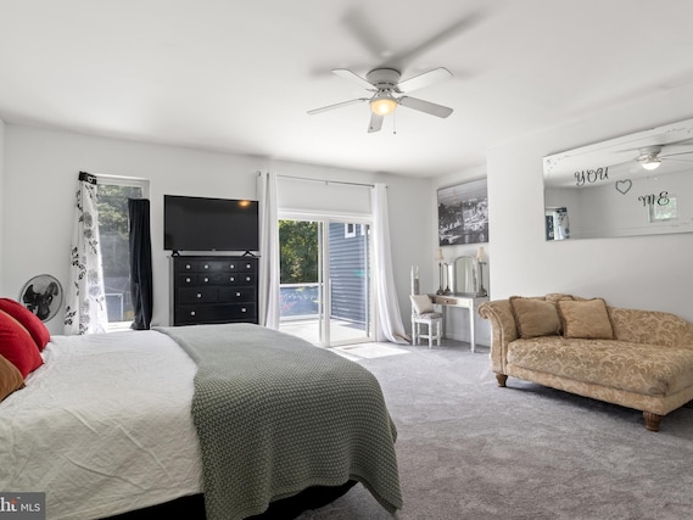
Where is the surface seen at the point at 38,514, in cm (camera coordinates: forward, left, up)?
(129, 96, -79)

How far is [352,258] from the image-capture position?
6.32 metres

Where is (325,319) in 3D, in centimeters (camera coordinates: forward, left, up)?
(591, 30, -86)

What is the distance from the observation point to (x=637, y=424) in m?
2.91

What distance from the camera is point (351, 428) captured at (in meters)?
1.74

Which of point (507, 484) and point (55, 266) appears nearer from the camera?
point (507, 484)

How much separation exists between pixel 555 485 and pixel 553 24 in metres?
2.64

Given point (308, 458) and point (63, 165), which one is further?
point (63, 165)

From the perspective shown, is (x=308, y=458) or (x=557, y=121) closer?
(x=308, y=458)

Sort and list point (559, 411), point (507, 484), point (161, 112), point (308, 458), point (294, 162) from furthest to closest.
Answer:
point (294, 162) → point (161, 112) → point (559, 411) → point (507, 484) → point (308, 458)

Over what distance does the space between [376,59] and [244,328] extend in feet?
7.20

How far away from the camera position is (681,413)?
3132 millimetres

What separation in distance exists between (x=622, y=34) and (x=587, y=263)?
2189 millimetres

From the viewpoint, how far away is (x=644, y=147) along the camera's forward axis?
3.64 meters

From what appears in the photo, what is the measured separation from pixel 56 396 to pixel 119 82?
2.59m

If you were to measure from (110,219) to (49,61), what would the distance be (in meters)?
2.06

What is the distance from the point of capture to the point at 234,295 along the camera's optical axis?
474cm

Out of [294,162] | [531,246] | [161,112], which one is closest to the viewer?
[161,112]

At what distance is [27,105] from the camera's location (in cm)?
365

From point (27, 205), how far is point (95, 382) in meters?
3.39

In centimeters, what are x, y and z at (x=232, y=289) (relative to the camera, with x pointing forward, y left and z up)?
(473, 131, -34)

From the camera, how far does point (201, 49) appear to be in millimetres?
2756

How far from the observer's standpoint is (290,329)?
5.82 m
